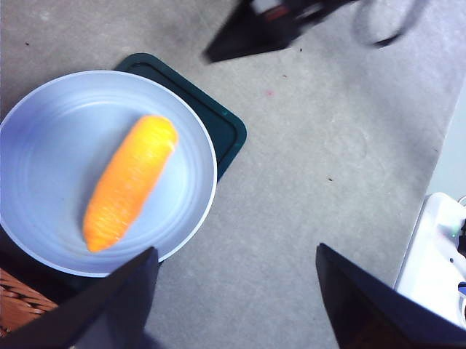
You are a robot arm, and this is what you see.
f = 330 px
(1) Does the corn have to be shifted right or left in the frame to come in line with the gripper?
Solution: right
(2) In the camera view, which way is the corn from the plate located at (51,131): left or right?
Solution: right
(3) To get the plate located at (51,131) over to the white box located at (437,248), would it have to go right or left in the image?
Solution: right
